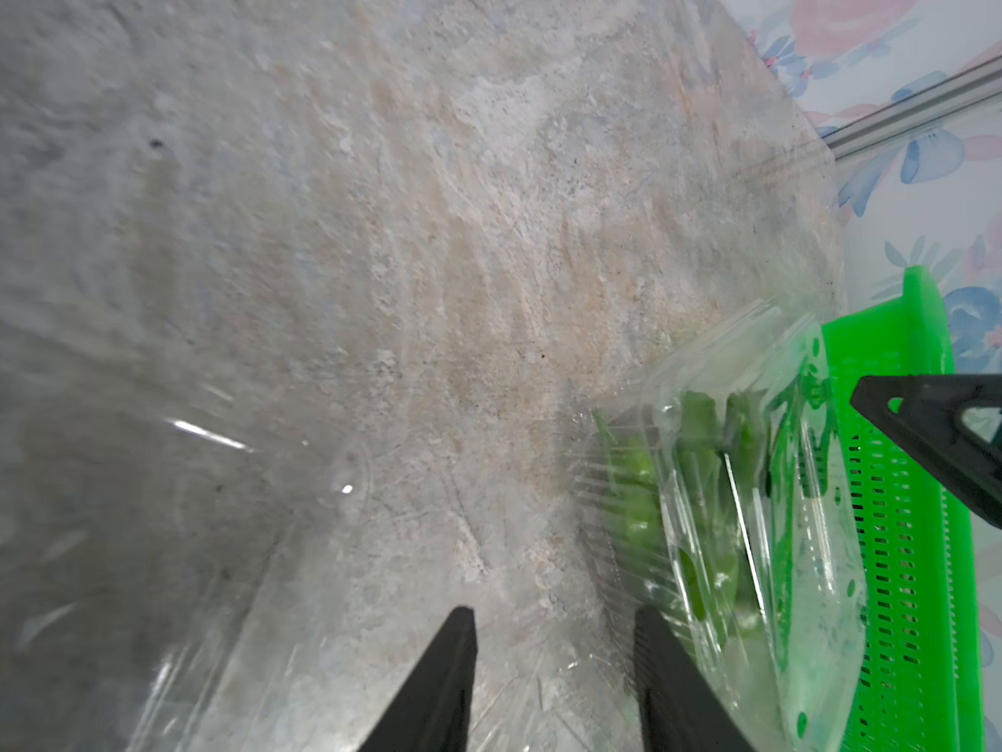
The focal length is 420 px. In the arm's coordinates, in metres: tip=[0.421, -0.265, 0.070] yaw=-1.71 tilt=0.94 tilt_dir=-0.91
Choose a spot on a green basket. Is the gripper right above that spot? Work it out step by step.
Green basket: at (918, 700)
Where the gripper would land: (439, 572)
Gap right in the picture ≈ 0.260 m
Gap up in the picture ≈ -0.097 m
Picture right, in the arm's axes = (cos(yaw), sin(yaw)) = (cos(-1.71), sin(-1.71)) = (-0.139, -0.990)
Picture up, in the arm's axes = (-sin(yaw), cos(yaw)) = (0.990, -0.139)
Move = gap right * picture right + gap up * picture up = 0.260 * (-0.139, -0.990) + (-0.097) * (0.990, -0.139) = (-0.132, -0.244) m
New position = tip + move = (0.421, -0.265) + (-0.132, -0.244) = (0.289, -0.509) m
Distance to move = sqrt((-0.132)^2 + (-0.244)^2) = 0.277 m
Lined up (within 0.02 m)? 0.277 >= 0.02, so no
